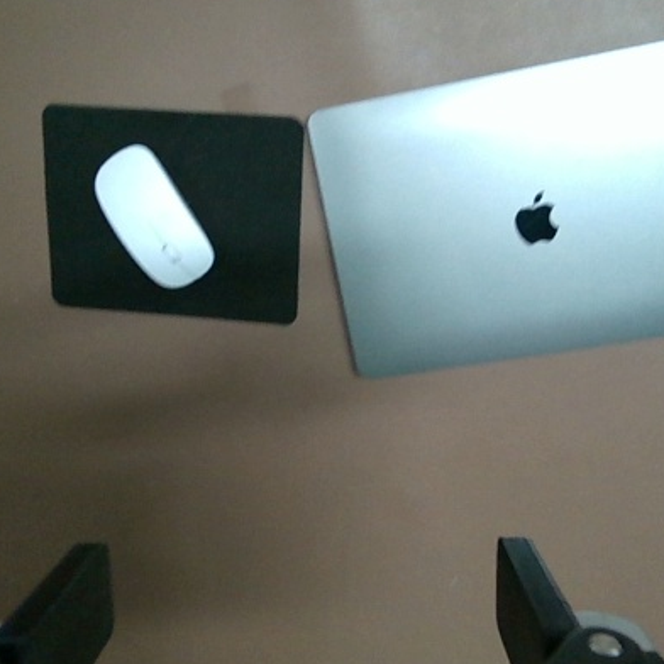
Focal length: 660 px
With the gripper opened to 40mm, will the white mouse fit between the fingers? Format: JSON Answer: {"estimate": false}
